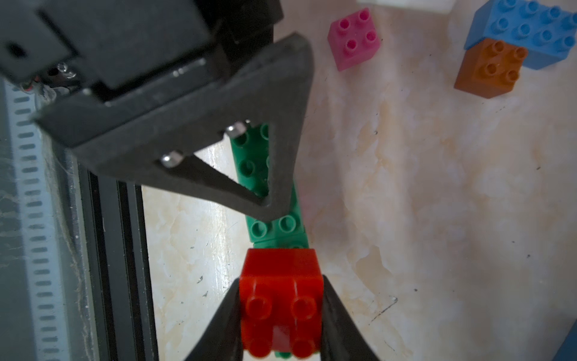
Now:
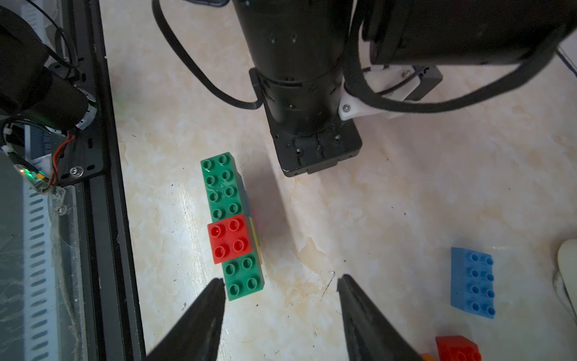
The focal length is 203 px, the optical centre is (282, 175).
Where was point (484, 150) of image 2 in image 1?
out of view
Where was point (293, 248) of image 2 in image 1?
[350, 254]
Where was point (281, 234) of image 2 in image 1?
[338, 231]
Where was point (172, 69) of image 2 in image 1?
out of view
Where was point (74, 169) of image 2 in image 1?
[63, 62]
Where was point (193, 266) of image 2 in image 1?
[216, 238]
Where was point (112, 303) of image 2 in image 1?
[117, 252]
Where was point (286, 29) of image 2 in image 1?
moved
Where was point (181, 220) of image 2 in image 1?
hidden
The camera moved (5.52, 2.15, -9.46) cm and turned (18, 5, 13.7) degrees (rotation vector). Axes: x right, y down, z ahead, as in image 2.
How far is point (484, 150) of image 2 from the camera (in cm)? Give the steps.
Match in image 1: out of view, so can't triangulate
Depth by eye ≈ 29.3 cm
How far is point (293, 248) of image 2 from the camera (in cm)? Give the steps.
Match in image 1: (350, 254)
Lens distortion: small
Corrected for the turn = (350, 254) rotated by (-18, -5, -13.7) degrees = (369, 315)
Shift in x = 369 − 293 = 76 px
Pixels from centre = 369 − 282 = 87 px
Depth = (focal length × move right − pixels from centre × move ahead) / shift = (203 × 5.52 − 87 × (-9.46)) / 76 = (1120.56 − (-823.02)) / 76 = 1943.58 / 76 = 25.6 cm
